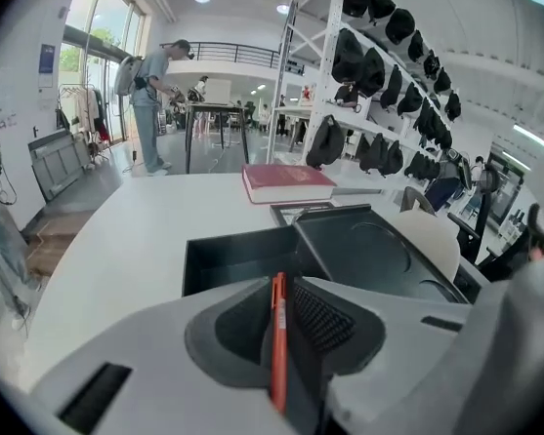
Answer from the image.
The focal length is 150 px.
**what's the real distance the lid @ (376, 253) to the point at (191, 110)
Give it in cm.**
167.8 centimeters

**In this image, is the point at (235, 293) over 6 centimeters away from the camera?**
yes

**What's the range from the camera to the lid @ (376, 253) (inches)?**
5.4 inches

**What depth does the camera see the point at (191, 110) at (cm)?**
111.1 centimeters

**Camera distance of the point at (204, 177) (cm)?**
39.8 centimeters

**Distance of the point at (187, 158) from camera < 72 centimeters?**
no

